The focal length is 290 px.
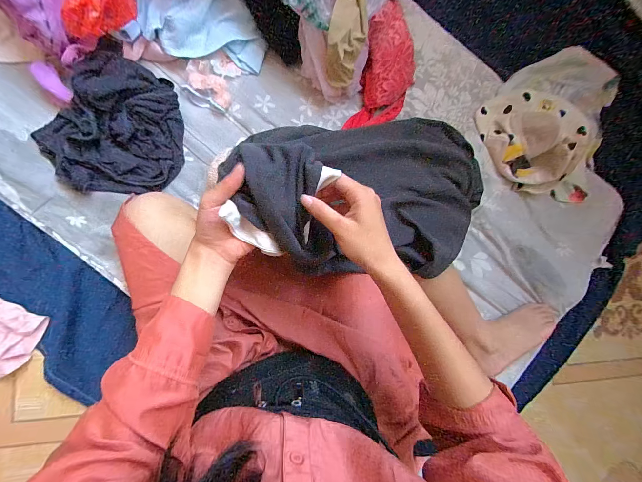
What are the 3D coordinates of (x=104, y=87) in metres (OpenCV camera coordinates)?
(-0.367, -0.261, 0.491)

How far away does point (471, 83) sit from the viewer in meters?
0.700

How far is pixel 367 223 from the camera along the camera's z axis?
0.294 meters

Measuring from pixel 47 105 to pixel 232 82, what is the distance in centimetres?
33.8

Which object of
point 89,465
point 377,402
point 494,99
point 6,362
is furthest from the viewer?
point 494,99

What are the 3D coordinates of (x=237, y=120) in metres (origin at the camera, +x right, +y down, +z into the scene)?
(-0.170, -0.246, 0.593)

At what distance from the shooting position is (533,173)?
0.678 metres

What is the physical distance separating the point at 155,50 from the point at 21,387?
2.209ft

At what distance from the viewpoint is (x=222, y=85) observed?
0.585 metres

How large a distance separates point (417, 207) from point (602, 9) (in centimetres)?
67.6

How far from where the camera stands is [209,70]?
0.576m

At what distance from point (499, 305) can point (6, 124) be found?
105.9 centimetres

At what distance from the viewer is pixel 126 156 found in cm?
54.0

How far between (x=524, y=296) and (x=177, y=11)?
0.939 metres

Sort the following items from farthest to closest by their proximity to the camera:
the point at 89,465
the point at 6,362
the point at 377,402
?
the point at 6,362 → the point at 377,402 → the point at 89,465

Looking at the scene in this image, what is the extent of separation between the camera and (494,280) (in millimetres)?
661

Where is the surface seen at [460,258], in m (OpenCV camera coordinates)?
(0.322, 0.041, 0.668)

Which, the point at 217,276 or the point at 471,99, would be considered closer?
the point at 217,276

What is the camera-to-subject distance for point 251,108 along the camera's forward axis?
600mm

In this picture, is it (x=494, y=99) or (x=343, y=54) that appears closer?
(x=343, y=54)

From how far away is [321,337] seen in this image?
460 mm

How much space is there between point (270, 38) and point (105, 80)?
12.35 inches

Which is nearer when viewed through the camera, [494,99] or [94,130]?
[94,130]
